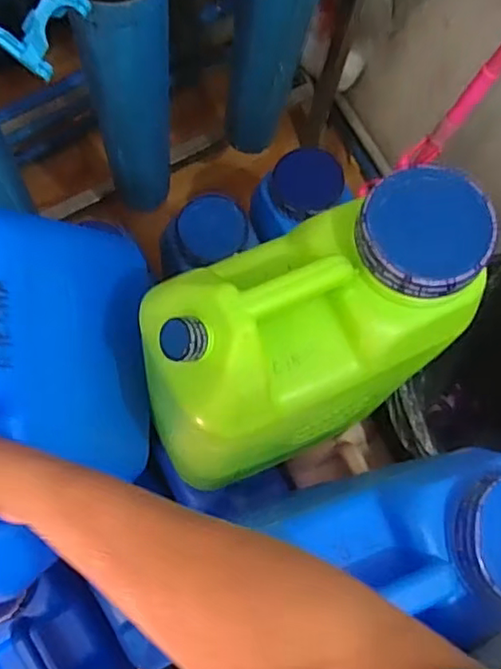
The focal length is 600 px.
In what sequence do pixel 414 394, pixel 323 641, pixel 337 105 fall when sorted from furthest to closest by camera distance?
pixel 337 105 → pixel 414 394 → pixel 323 641

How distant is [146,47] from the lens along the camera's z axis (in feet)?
2.572

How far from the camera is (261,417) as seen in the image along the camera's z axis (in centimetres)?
55.2

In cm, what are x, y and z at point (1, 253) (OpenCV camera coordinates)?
(-18.4, -5.8, 44.1)

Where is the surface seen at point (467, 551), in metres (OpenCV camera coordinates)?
(0.185, 0.188, 0.515)

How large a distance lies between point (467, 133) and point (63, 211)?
78.8cm

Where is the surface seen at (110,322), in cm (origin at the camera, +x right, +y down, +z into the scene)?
(-15.2, -1.0, 64.5)

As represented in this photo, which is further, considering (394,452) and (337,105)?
(337,105)

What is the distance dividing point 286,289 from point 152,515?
0.912 feet

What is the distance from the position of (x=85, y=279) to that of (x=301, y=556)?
37.3 centimetres

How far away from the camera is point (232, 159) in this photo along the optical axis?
5.110 ft

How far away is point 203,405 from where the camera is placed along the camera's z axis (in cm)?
52.8

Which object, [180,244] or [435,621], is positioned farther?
[180,244]

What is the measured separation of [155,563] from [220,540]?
1.46 inches

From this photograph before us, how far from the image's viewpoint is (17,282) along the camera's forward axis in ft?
1.491

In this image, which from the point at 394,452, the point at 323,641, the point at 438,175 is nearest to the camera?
the point at 323,641

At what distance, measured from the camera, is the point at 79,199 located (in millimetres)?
1278

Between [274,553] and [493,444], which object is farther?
[493,444]

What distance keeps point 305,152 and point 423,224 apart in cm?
53.8

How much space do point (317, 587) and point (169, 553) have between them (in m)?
0.076

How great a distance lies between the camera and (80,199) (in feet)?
4.191

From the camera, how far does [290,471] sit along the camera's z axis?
3.191ft

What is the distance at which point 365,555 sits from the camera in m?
0.530
